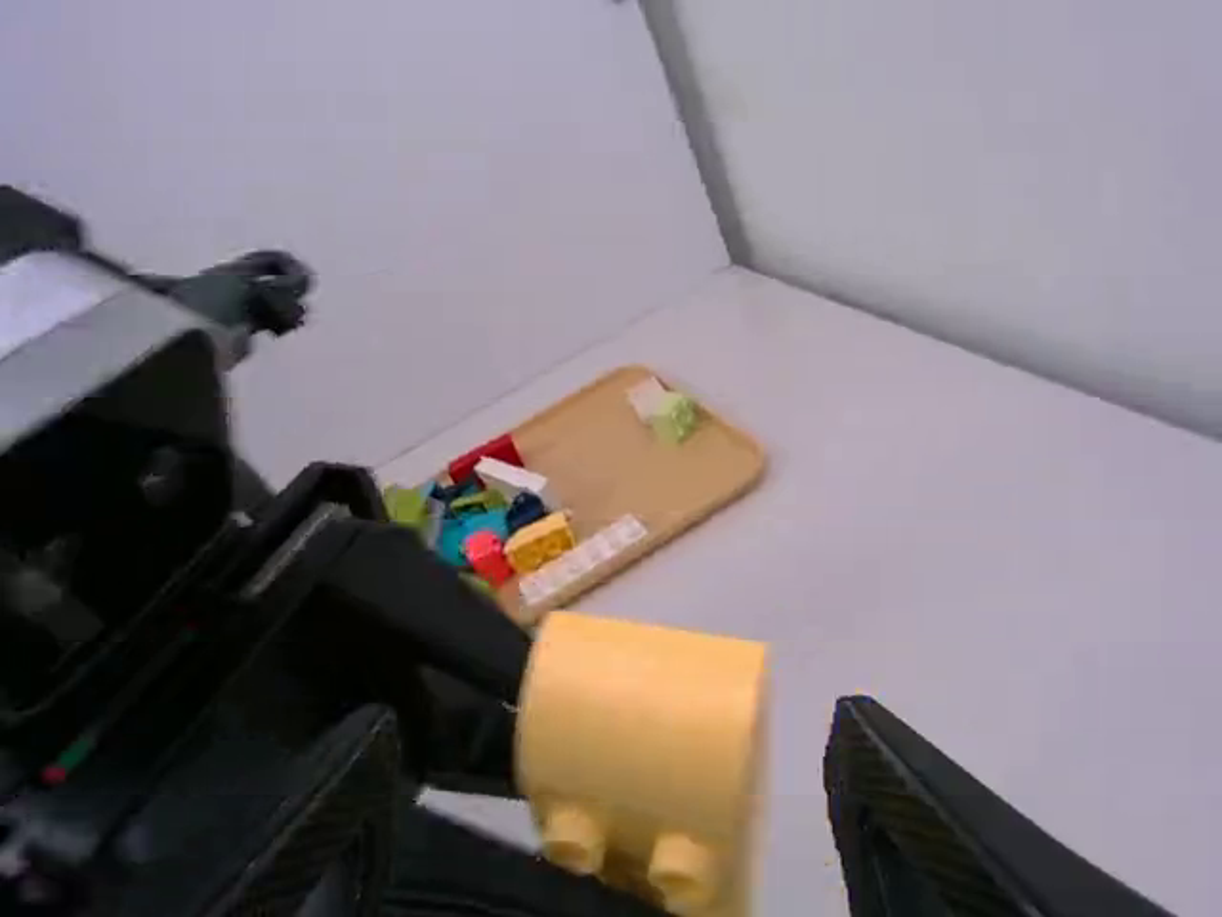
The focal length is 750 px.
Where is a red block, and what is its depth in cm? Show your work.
Position in the image: (482, 545)
Opposite edges: (476, 534), (500, 583)
Apparent size = sqrt((500 - 476)^2 + (583 - 534)^2) = 55 px
Actual size ≈ 4.1 cm
Depth = focal length * actual size / apparent size = 750 * 4.1 / 55 = 55.9 cm
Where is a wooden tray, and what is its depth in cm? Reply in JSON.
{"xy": [608, 469], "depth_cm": 62.9}
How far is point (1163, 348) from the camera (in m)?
0.439
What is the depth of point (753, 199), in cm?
80.4
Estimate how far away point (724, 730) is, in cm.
9.3
